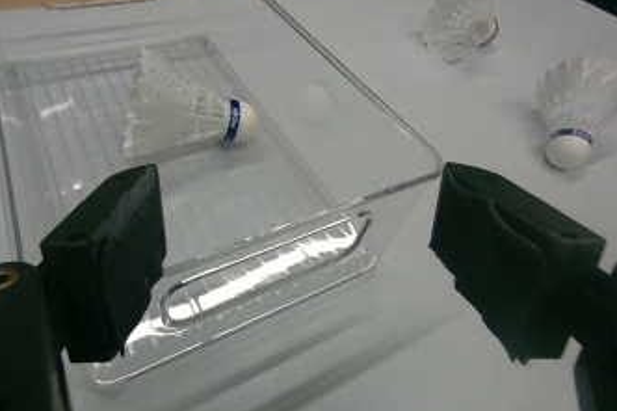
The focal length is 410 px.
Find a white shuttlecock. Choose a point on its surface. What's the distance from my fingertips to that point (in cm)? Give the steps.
Where the fingertips would meet: at (289, 189), depth ≈ 10.8 cm
White shuttlecock: at (588, 90), depth ≈ 29.2 cm
Ahead = object depth − fingertip depth = 29.2 − 10.8 = 18.4 cm
Right of the fingertips ≈ 22.7 cm
Down from the fingertips ≈ -8.0 cm
Straight-line distance = √(ahead² + right² + down²) = √(18.4² + 22.7² + (-8.0)²) = 30.3 cm
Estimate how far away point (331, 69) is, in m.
0.21
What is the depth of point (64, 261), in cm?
7.0
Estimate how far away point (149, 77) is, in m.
0.21
